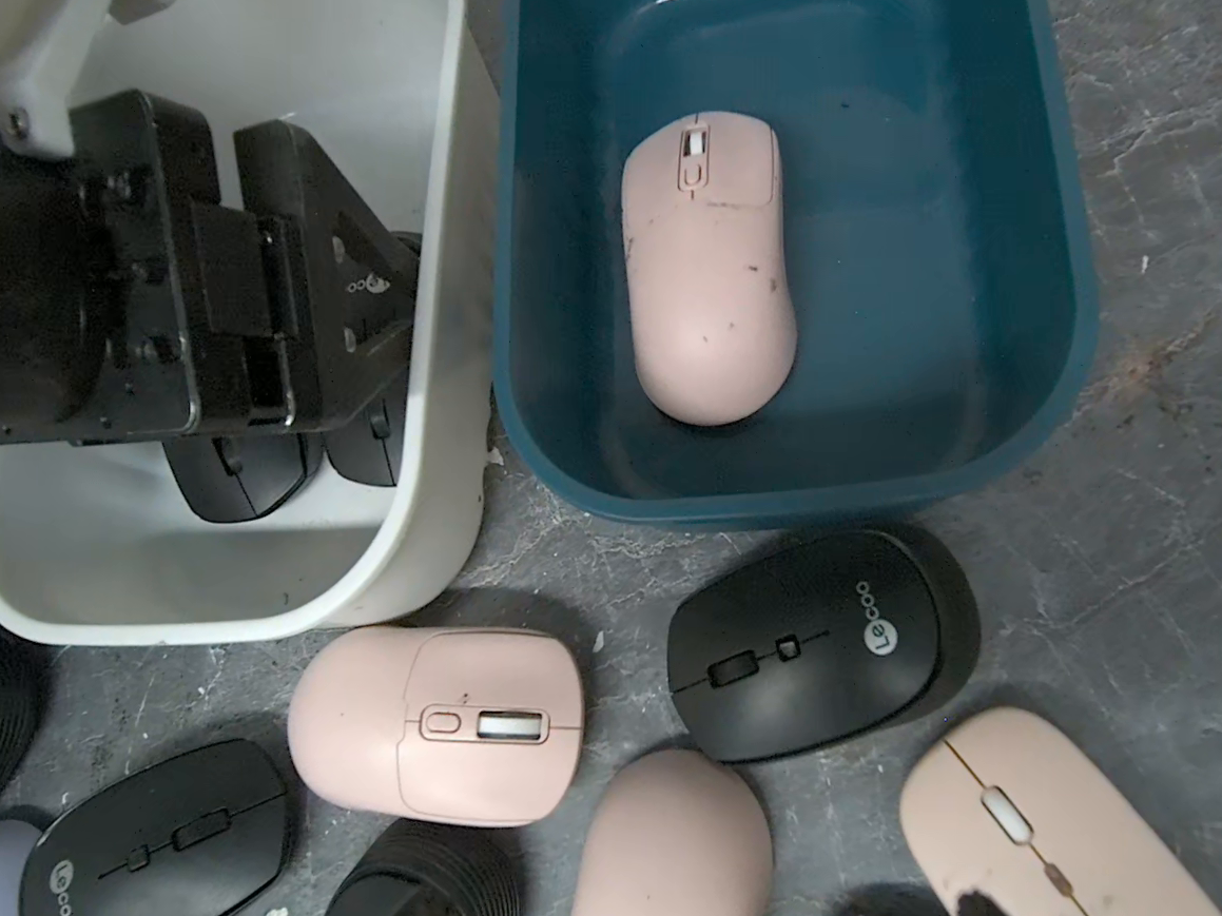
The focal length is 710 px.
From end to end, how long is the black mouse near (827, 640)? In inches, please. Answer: approx. 3.8 inches
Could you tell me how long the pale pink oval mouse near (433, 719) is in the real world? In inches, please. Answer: approx. 3.8 inches
